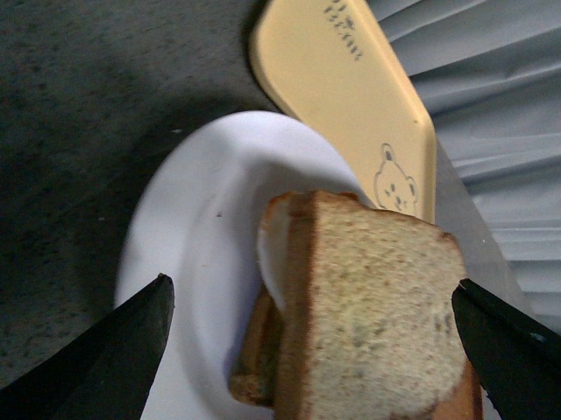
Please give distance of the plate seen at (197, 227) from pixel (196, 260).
1.6 cm

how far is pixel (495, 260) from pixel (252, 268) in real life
66.3 cm

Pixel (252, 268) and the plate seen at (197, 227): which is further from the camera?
pixel (252, 268)

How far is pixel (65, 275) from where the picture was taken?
12.7 cm

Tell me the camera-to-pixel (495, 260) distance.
68.5 cm

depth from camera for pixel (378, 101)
38.7 cm

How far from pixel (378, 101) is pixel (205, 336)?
32.3 cm

